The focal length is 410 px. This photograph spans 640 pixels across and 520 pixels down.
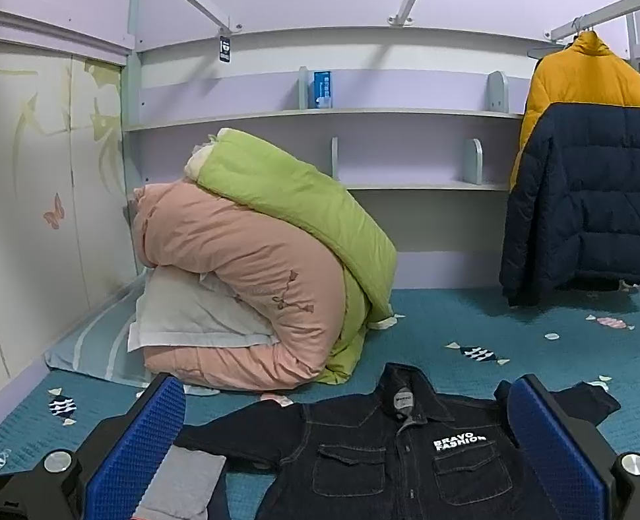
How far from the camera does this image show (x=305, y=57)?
1.272 meters

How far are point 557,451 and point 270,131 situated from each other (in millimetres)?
1324

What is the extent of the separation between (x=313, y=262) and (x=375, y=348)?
339 millimetres

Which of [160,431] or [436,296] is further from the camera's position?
[436,296]

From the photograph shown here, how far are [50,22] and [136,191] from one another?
1.810 ft

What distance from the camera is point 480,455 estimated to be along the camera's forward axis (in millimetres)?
634

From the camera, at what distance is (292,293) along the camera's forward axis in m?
0.849

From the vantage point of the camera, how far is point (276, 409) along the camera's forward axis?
2.560 ft

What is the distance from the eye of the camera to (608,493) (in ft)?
0.184

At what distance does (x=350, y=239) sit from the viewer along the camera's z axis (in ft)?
3.188

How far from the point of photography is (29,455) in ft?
1.947

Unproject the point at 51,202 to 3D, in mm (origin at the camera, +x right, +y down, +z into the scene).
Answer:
(-748, -159, 937)

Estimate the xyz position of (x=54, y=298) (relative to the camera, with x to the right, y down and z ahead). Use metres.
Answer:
(-0.741, 0.104, 0.949)

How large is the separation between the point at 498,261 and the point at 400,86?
0.716 meters

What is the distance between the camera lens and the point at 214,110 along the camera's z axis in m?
1.328

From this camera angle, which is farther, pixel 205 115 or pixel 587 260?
pixel 205 115
